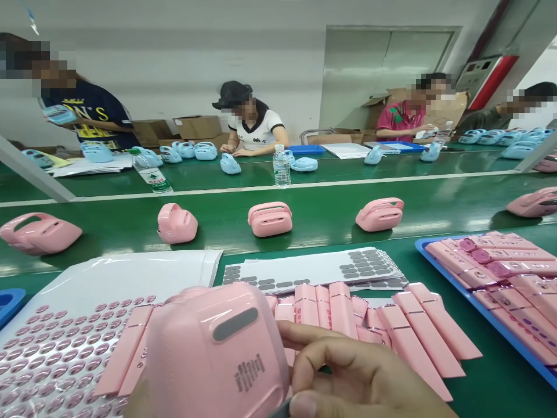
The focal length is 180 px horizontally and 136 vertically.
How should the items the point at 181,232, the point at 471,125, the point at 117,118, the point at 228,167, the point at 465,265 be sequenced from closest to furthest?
the point at 465,265
the point at 181,232
the point at 228,167
the point at 117,118
the point at 471,125

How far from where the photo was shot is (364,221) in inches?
18.21

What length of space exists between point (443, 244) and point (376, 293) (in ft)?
0.671

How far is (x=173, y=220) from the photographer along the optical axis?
0.458 metres

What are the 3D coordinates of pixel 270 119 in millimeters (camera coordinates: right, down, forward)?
(-46, -762, 1184)

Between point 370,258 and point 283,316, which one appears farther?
point 370,258

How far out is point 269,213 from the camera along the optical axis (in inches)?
18.33

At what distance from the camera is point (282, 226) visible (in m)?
0.469

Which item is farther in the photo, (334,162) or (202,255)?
(334,162)

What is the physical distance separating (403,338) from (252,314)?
0.261 metres

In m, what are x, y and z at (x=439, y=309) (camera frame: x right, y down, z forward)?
(0.252, 0.208, 0.257)

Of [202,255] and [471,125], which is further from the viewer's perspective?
[471,125]

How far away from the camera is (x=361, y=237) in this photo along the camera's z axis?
1.659 ft

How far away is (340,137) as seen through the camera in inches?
72.30

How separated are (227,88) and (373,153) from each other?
3.032 feet

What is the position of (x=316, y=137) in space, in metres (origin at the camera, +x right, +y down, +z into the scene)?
(0.423, -1.042, 1.995)

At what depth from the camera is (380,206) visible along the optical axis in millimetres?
442

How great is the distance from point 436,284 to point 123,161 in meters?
1.602

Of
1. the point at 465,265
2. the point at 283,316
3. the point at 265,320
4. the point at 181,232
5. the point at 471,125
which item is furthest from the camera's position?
the point at 471,125

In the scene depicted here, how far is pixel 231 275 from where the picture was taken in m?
0.364

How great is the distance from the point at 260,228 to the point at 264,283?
0.568 ft

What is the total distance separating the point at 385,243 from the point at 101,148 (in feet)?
5.208

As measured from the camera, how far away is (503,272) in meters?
0.285
